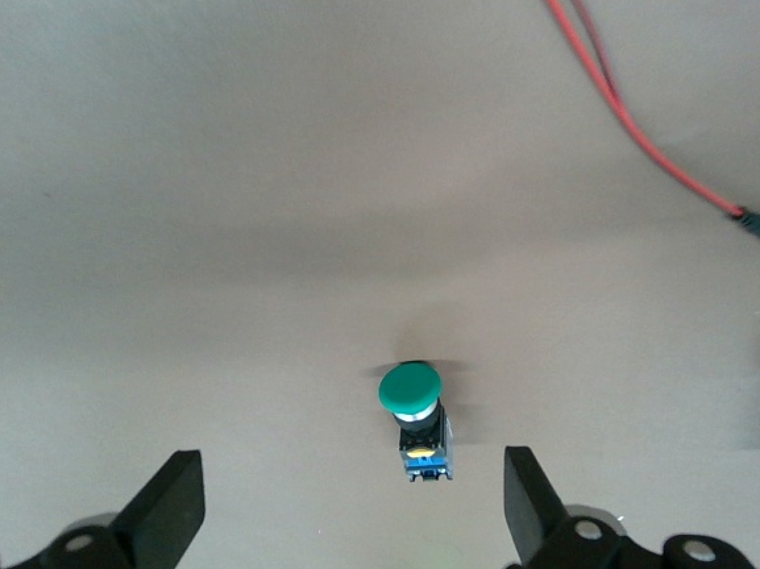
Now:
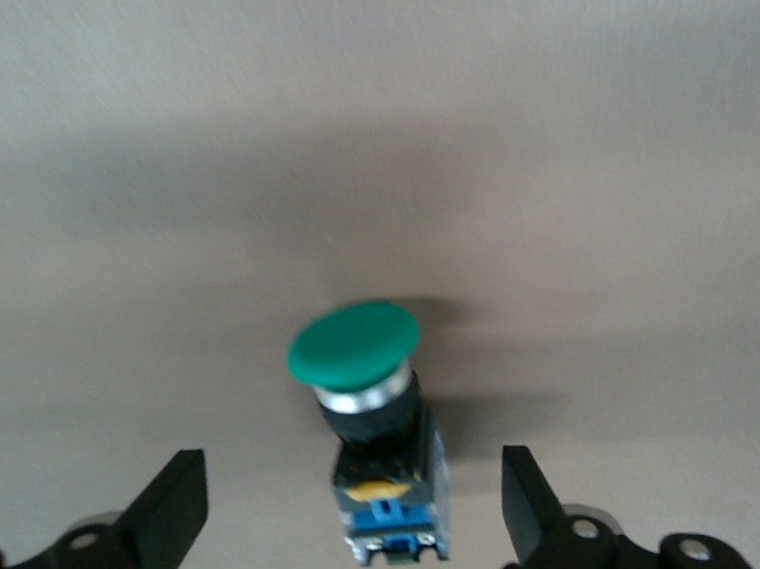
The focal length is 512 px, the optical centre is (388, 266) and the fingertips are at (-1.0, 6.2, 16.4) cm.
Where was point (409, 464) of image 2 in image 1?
[436, 440]
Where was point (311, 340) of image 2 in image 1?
[390, 392]
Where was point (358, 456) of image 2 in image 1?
[411, 436]
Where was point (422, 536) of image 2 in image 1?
[440, 469]
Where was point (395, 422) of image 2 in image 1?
[430, 423]
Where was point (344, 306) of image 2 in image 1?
[401, 363]
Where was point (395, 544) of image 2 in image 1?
[427, 472]
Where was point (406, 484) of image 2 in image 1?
[434, 450]
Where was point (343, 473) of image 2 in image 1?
[404, 444]
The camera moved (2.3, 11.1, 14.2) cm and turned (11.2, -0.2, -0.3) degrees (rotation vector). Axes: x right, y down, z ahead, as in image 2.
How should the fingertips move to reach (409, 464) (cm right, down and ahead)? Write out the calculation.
In image 1: (436, 440)
Lens distortion: small
Without the rotation = (436, 440) rotated by (-11.2, 0.2, 0.3) degrees = (441, 562)
Shift in y = 562 − 464 = 98 px
Pixels from centre = 562 − 266 = 296 px
Depth = (focal length × move down − pixels from centre × move ahead) ÷ shift = (512 × 11.1 − 296 × 14.2) ÷ 98 = (5683.2 − 4203.2) ÷ 98 = 1480 ÷ 98 = 15.1 cm
Right of the camera = (x − centre x) × depth ÷ focal length = (409 − 388) × 15.1 ÷ 512 = 0.6 cm
Down from the camera = (y − centre y) × depth ÷ focal length = (464 − 266) × 15.1 ÷ 512 = 5.8 cm
From the fingertips = (right, down, depth) − fingertips = (0.6, 5.8, 15.1) − (-1.0, 6.2, 16.4) = (1.6, -0.4, -1.3) cm
Between the fingers? yes
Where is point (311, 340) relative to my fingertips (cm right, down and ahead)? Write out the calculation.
In image 1: (390, 392)
Lens distortion: small
Without the rotation = (390, 392) rotated by (-11.2, 0.2, 0.3) degrees = (391, 505)
Shift in y = 505 − 340 = 165 px
Pixels from centre = 505 − 266 = 239 px
Depth = (focal length × move down − pixels from centre × move ahead) ÷ shift = (512 × 11.1 − 239 × 14.2) ÷ 165 = (5683.2 − 3393.8) ÷ 165 = 2289.4 ÷ 165 = 13.9 cm
Right of the camera = (x − centre x) × depth ÷ focal length = (311 − 388) × 13.9 ÷ 512 = -2.1 cm
Down from the camera = (y − centre y) × depth ÷ focal length = (340 − 266) × 13.9 ÷ 512 = 2.0 cm
From the fingertips = (right, down, depth) − fingertips = (-2.1, 2.0, 13.9) − (-1.0, 6.2, 16.4) = (-1.1, -4.2, -2.5) cm
Between the fingers? no
